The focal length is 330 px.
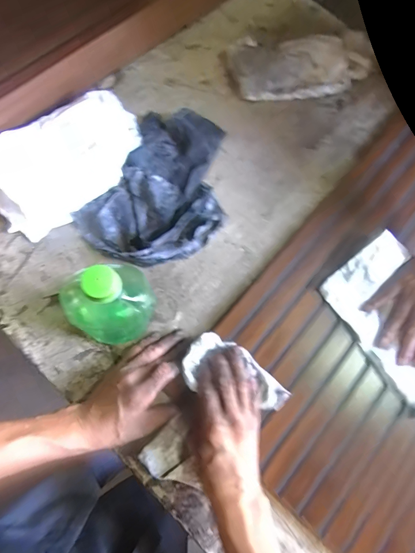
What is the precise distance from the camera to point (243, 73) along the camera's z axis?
541 mm

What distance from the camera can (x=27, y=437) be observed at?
33.4 cm

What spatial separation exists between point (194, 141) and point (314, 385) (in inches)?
15.03

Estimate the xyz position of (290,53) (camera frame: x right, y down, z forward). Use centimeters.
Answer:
(13.5, -36.6, 53.6)

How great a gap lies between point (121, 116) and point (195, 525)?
22.41 inches

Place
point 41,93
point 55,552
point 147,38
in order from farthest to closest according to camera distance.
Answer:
1. point 147,38
2. point 41,93
3. point 55,552

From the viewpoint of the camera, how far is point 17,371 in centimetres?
104.0

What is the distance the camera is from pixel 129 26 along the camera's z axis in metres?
0.490

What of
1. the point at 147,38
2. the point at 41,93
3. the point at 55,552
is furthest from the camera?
the point at 147,38

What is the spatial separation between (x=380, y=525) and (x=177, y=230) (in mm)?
441

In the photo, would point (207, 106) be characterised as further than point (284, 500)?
Yes

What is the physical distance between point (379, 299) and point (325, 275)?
0.078 m

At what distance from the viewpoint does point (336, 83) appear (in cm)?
54.7

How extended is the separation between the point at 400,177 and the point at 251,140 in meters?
0.242

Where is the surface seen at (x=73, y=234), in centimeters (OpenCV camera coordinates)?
(-19.6, -6.2, 47.9)

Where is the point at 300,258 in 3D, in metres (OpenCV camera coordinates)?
(0.134, -0.026, 0.473)

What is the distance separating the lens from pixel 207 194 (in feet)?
1.620

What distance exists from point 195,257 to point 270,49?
1.212 feet

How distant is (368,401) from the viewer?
427 millimetres

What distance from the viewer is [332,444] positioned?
410mm

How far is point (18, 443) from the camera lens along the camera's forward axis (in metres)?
0.327

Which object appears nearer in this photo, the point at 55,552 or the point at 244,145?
the point at 55,552

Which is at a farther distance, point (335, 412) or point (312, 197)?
point (312, 197)
